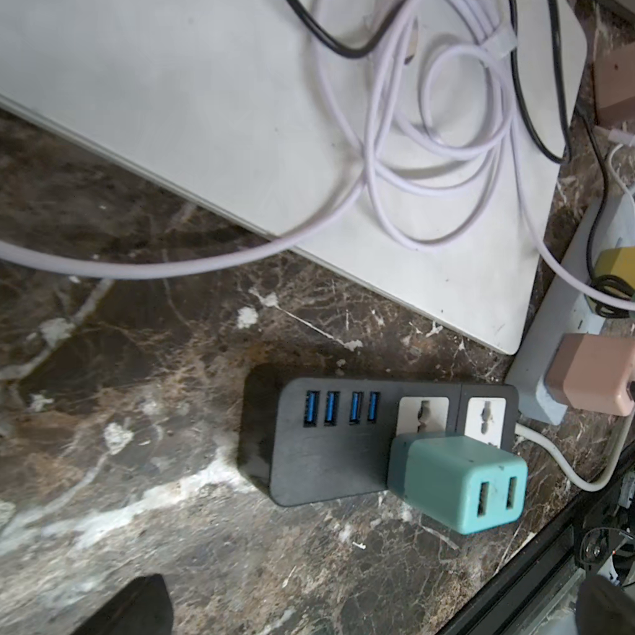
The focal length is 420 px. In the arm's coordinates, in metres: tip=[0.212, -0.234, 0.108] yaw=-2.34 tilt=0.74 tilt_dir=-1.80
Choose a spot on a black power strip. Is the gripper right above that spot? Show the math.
Black power strip: at (345, 442)
Where the gripper would land: (220, 469)
Offset right in the image ≈ 0.042 m
Offset up in the image ≈ 0.011 m
Image right, in the arm's axes = (cos(yaw), sin(yaw)) = (cos(-2.34), sin(-2.34)) = (-0.696, -0.718)
Image up, in the arm's axes = (-sin(yaw), cos(yaw)) = (0.718, -0.696)
Move = offset right × image right + offset up × image up = 0.042 × (-0.696, -0.718) + 0.011 × (0.718, -0.696) = (-0.021, -0.038) m
Target = tip + move = (0.212, -0.234) + (-0.021, -0.038) = (0.191, -0.272) m
Distance to move = √((-0.021)² + (-0.038)²) = 0.043 m
Lined up (within 0.02 m)? 0.043 ≥ 0.02, so no
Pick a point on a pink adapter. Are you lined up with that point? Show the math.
Pink adapter: at (599, 373)
Where the gripper would land: (220, 469)
Offset right in the image ≈ 0.197 m
Offset up in the image ≈ 0.028 m
Image right, in the arm's axes = (cos(yaw), sin(yaw)) = (cos(-2.34), sin(-2.34)) = (-0.696, -0.718)
Image up, in the arm's axes = (-sin(yaw), cos(yaw)) = (0.718, -0.696)
Move = offset right × image right + offset up × image up = 0.197 × (-0.696, -0.718) + 0.028 × (0.718, -0.696) = (-0.117, -0.161) m
Target = tip + move = (0.212, -0.234) + (-0.117, -0.161) = (0.095, -0.395) m
Distance to move = √((-0.117)² + (-0.161)²) = 0.199 m
Lined up (within 0.02 m)? 0.199 ≥ 0.02, so no
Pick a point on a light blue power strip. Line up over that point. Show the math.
Light blue power strip: at (538, 372)
Where the gripper would land: (220, 469)
Offset right in the image ≈ 0.194 m
Offset up in the image ≈ 0.025 m
Image right, in the arm's axes = (cos(yaw), sin(yaw)) = (cos(-2.34), sin(-2.34)) = (-0.696, -0.718)
Image up, in the arm's axes = (-sin(yaw), cos(yaw)) = (0.718, -0.696)
Move = offset right × image right + offset up × image up = 0.194 × (-0.696, -0.718) + 0.025 × (0.718, -0.696) = (-0.117, -0.157) m
Target = tip + move = (0.212, -0.234) + (-0.117, -0.157) = (0.095, -0.391) m
Distance to move = √((-0.117)² + (-0.157)²) = 0.196 m
Lined up before moving (within 0.02 m)? 0.196 ≥ 0.02, so no
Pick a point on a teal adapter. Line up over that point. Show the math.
Teal adapter: at (461, 481)
Where the gripper would land: (220, 469)
Offset right in the image ≈ 0.065 m
Offset up in the image ≈ 0.002 m
Image right, in the arm's axes = (cos(yaw), sin(yaw)) = (cos(-2.34), sin(-2.34)) = (-0.696, -0.718)
Image up, in the arm's axes = (-sin(yaw), cos(yaw)) = (0.718, -0.696)
Move = offset right × image right + offset up × image up = 0.065 × (-0.696, -0.718) + 0.002 × (0.718, -0.696) = (-0.044, -0.048) m
Target = tip + move = (0.212, -0.234) + (-0.044, -0.048) = (0.168, -0.282) m
Distance to move = √((-0.044)² + (-0.048)²) = 0.065 m
Lined up before moving (within 0.02 m)? 0.065 ≥ 0.02, so no
